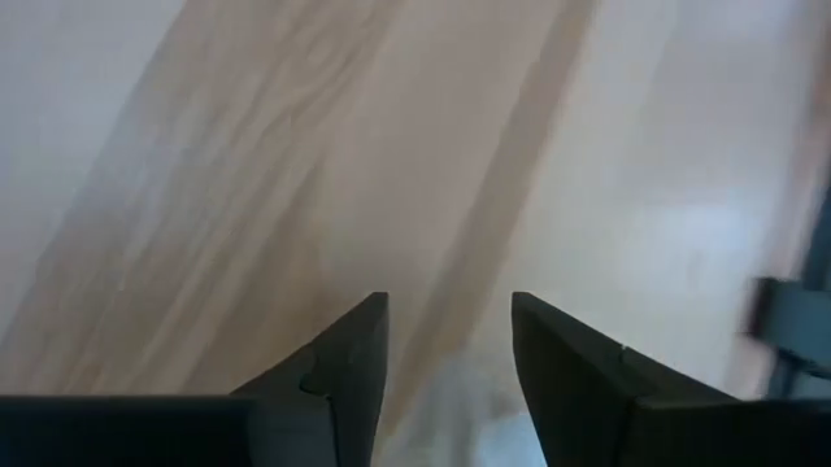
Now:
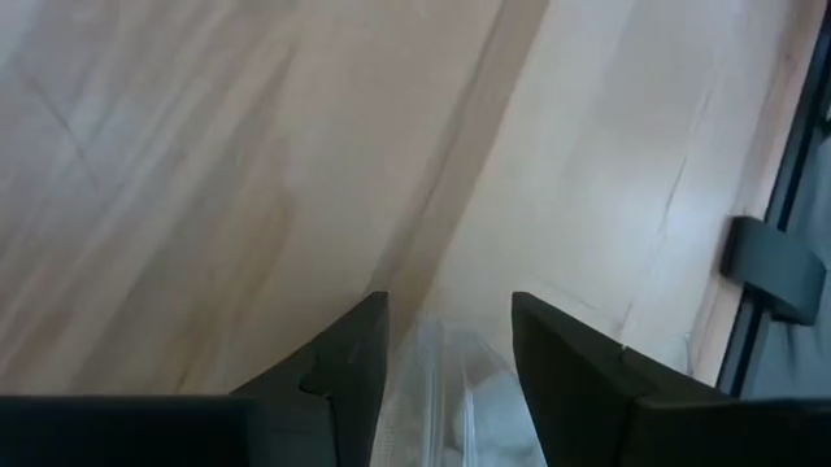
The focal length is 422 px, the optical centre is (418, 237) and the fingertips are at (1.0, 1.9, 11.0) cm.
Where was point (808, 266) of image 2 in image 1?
out of view
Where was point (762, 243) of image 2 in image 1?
[796, 302]
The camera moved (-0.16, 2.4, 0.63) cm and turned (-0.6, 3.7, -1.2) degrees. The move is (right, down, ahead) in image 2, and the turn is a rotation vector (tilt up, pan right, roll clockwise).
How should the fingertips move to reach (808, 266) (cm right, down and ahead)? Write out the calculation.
Same point in image 1: out of view, so can't triangulate
Depth ≈ 16.8 cm
Right of the camera ≈ 15.8 cm
Down from the camera ≈ 1.2 cm
Offset = (right, down, depth) - fingertips = (15.8, 1.2, 16.8) - (1.0, 1.9, 11.0) = (14.8, -0.7, 5.8) cm
Between the fingers? no
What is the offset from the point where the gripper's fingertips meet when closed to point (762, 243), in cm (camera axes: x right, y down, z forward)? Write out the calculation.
Same point in image 1: (796, 302)
Lens distortion: small
With the camera's turn undone = (796, 302) rotated by (0.6, -3.7, 1.2) degrees = (748, 301)
Disparity in y = 301 - 243 = 58 px
Pixels from centre = 301 - 237 = 64 px
Depth = (focal length × move down - pixels from centre × move ahead) / disparity = (422 × 2.4 - 64 × 0.63) / 58 = (1012.8 - 40.32) / 58 = 972.48 / 58 = 16.8 cm
Right of the camera ≈ 13.9 cm
Down from the camera ≈ 0.2 cm
Offset = (right, down, depth) - fingertips = (13.9, 0.2, 16.8) - (1.0, 1.9, 11.0) = (12.9, -1.7, 5.8) cm
Between the fingers? no
